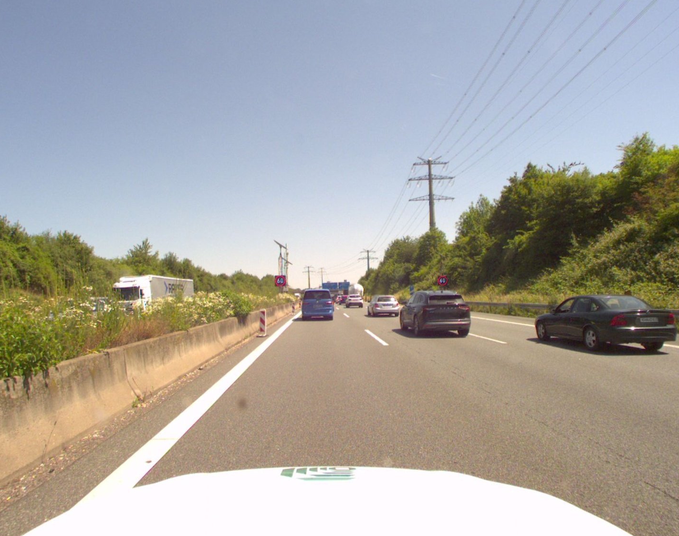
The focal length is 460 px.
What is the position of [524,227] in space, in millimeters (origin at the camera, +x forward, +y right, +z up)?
(47794, 18249, 3931)

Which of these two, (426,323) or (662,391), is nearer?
(662,391)

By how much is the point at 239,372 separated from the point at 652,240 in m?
27.3

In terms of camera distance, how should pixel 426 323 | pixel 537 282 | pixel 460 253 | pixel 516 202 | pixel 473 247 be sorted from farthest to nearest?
pixel 460 253, pixel 473 247, pixel 516 202, pixel 537 282, pixel 426 323

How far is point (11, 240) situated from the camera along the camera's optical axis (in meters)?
43.6

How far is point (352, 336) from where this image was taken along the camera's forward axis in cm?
1658

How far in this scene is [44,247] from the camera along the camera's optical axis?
48.0 metres

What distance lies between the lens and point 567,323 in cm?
1334

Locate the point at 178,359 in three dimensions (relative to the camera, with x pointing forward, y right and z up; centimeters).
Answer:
(865, -312, -174)

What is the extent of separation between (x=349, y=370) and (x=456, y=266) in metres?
54.1

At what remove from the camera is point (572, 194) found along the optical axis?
126 feet

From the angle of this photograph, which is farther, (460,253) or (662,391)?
(460,253)

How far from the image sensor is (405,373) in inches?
344

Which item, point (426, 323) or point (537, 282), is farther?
point (537, 282)

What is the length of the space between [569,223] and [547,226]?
180 cm

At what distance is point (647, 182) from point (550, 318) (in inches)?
1053

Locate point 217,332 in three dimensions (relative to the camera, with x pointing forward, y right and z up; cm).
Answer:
(1224, -335, -173)

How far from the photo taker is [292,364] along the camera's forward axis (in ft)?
33.2

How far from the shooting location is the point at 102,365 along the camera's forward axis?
5715 mm

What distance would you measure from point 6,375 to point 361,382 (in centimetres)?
529

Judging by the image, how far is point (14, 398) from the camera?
3.95 m

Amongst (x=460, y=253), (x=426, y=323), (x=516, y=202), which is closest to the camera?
(x=426, y=323)

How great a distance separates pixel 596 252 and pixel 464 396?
95.6 feet
